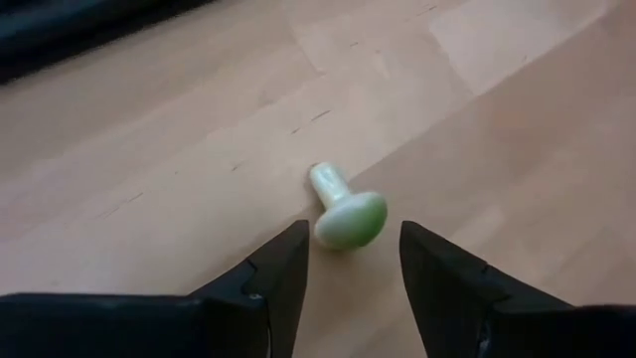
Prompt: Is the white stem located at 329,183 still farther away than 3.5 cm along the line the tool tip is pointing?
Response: No.

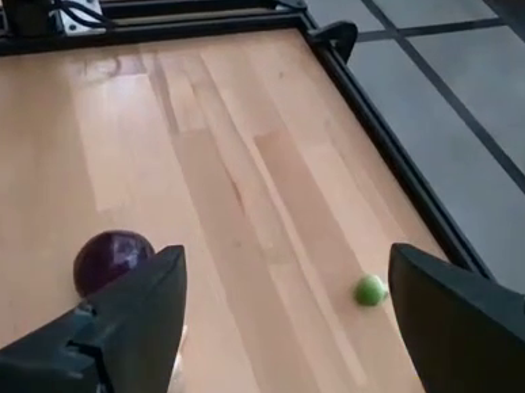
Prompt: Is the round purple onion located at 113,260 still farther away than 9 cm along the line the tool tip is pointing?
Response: Yes.

